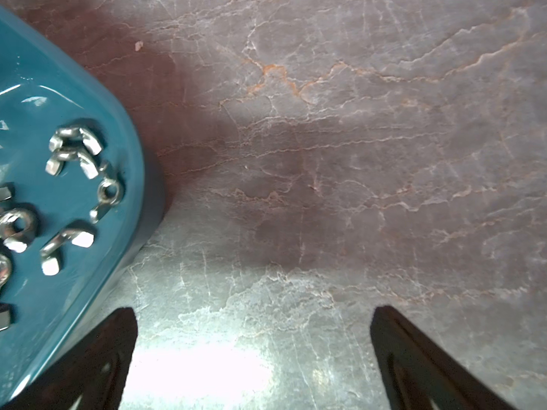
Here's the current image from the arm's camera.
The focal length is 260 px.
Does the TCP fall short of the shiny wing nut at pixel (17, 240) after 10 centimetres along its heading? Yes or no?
No
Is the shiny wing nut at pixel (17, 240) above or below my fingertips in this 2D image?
Above
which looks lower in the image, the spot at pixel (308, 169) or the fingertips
The fingertips
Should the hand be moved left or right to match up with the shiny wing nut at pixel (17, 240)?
Left
